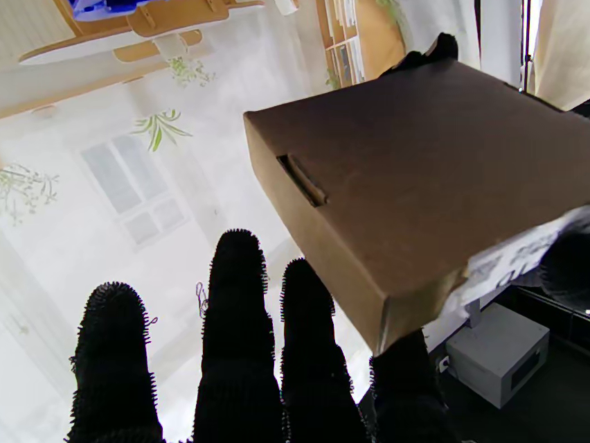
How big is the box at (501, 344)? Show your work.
Physical size ≈ 55.2 cm
Opposite edges: (465, 384), (527, 318)
Apparent size = √((527 − 465)² + (384 − 318)²) = 91 px
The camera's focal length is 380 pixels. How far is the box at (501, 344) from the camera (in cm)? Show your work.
Depth = focal length × physical size ÷ apparent size = 380 × 55.2 ÷ 91 = 230.5 cm
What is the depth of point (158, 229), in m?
0.56
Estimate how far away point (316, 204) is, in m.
0.12
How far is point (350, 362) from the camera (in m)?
0.88
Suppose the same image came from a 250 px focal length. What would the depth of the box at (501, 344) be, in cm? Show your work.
Depth = focal length × physical size ÷ apparent size = 250 × 55.2 ÷ 91 = 151.6 cm
